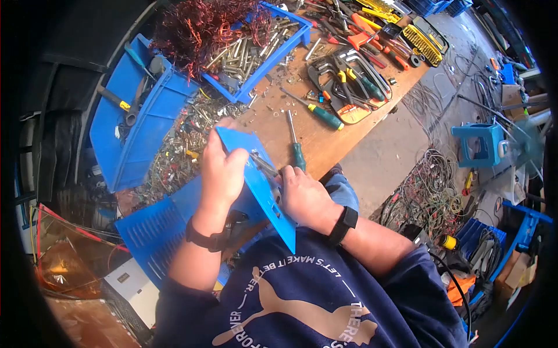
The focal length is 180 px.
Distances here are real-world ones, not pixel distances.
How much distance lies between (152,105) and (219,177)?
1.135 ft

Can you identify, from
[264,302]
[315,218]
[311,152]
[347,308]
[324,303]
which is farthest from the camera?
[311,152]

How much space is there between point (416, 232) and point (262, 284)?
1366 millimetres

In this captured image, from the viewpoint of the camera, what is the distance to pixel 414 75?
0.411 metres

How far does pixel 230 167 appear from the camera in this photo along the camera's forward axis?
0.213m

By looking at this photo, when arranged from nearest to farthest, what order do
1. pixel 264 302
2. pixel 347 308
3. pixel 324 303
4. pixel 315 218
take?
pixel 347 308, pixel 324 303, pixel 264 302, pixel 315 218

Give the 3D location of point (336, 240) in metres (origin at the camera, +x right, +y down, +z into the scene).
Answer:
(0.077, 0.103, 0.254)

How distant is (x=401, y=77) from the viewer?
41.8 centimetres

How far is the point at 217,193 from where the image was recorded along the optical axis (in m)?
0.212

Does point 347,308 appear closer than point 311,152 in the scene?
Yes

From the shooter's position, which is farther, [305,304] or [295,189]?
[295,189]

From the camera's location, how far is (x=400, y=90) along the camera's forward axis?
43.1cm

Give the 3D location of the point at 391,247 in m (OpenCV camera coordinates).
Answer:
(0.157, 0.111, 0.215)

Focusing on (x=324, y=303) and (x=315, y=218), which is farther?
(x=315, y=218)

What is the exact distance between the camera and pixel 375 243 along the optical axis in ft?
0.744

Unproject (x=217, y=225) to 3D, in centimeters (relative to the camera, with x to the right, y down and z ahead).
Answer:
(-9.7, 7.5, 23.1)

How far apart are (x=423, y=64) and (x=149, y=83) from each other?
1.022 meters

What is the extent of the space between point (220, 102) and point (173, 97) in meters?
0.149

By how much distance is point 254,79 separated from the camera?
39.4 cm

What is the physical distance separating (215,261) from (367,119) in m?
0.502

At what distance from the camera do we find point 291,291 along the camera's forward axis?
208mm

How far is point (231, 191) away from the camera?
22.2 centimetres

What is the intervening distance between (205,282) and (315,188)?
25.4cm
